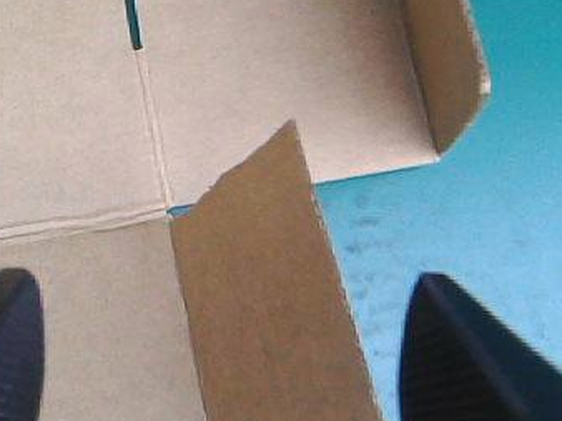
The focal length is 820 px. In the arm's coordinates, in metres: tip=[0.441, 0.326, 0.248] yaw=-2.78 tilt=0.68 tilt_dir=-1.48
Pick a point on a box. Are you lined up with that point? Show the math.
Box: pixel (0, 14)
Spot straight below the gripper: (113, 342)
Offset right in the picture ≈ -0.046 m
Offset up in the picture ≈ 0.115 m
Picture right, in the arm's axes = (cos(yaw), sin(yaw)) = (cos(-2.78), sin(-2.78)) = (-0.935, -0.354)
Picture up, in the arm's axes = (-sin(yaw), cos(yaw)) = (0.354, -0.935)
Move = offset right × picture right + offset up × picture up = -0.046 × (-0.935, -0.354) + 0.115 × (0.354, -0.935) = (0.084, -0.091) m
Goal = tip + move = (0.441, 0.326) + (0.084, -0.091) = (0.525, 0.235) m
Distance to move = √(0.084² + (-0.091)²) = 0.124 m
Lined up (within 0.02 m)? 0.124 ≥ 0.02, so no
